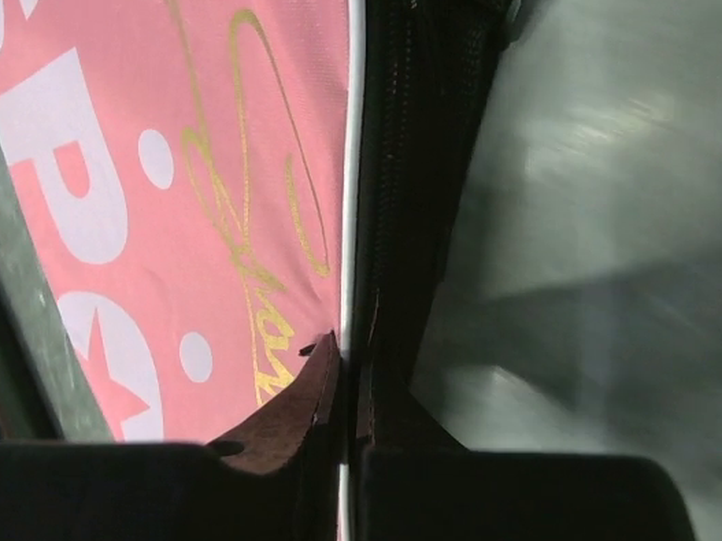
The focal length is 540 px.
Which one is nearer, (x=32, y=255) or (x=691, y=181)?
(x=691, y=181)

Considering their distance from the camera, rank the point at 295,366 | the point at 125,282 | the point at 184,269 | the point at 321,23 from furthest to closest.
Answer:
the point at 125,282
the point at 184,269
the point at 295,366
the point at 321,23

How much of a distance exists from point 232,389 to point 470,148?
124 millimetres

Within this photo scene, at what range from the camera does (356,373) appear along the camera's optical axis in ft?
0.375

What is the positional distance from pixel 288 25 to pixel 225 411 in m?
0.135

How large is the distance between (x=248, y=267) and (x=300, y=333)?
28mm

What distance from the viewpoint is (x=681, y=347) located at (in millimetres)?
108

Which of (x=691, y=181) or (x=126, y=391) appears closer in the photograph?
(x=691, y=181)

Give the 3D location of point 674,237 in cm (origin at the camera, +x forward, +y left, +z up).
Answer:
(10.3, -6.2, 0.6)

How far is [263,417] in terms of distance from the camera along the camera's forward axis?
0.088 meters

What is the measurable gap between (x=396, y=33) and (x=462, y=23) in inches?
0.62

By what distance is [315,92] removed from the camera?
13.3 cm

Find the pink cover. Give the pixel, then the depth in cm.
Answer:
[134,160], 19.8 cm

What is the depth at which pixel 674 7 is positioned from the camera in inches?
3.66

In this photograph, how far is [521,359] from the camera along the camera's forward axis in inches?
5.28

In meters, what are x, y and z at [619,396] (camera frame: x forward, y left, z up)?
(0.120, -0.059, -0.029)

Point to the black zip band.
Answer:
[407,160]

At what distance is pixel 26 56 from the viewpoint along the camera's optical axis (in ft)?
0.738

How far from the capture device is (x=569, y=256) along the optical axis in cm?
11.9
